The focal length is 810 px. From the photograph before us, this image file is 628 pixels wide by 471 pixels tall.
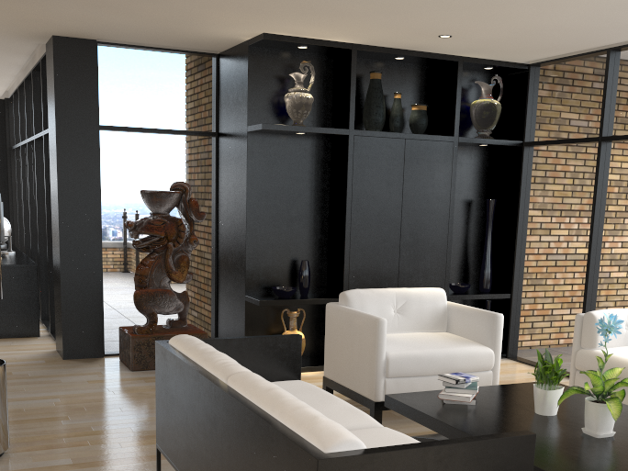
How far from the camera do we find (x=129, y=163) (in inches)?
293

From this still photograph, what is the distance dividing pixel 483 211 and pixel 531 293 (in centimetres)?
95

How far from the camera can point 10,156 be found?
477 inches

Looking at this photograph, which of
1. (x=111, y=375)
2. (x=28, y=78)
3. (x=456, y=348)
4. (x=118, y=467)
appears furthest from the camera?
(x=28, y=78)

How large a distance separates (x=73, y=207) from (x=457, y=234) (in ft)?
11.7

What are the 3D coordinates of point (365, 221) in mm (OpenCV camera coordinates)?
(448, -112, 7087)

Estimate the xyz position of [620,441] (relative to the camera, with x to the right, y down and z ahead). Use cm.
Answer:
(153, 102, 393)

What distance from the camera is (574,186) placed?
715cm

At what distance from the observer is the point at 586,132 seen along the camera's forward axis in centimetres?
705

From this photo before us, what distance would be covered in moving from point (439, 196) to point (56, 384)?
3652mm

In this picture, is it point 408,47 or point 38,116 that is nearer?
point 408,47

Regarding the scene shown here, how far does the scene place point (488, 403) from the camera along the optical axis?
4.62m

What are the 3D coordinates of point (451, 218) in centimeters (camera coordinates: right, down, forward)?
(124, -14, 744)

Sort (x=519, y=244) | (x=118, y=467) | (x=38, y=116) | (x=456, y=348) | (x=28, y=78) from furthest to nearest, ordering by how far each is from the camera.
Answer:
1. (x=28, y=78)
2. (x=38, y=116)
3. (x=519, y=244)
4. (x=456, y=348)
5. (x=118, y=467)

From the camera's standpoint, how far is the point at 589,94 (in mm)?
7026

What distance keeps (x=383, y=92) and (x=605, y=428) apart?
166 inches

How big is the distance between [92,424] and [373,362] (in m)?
1.87

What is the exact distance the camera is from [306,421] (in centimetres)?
258

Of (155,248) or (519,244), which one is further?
(519,244)

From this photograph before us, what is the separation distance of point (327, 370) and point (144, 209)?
2.63m

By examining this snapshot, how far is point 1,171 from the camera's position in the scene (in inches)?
484

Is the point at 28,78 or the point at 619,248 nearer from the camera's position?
the point at 619,248

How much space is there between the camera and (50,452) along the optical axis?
4.58 m
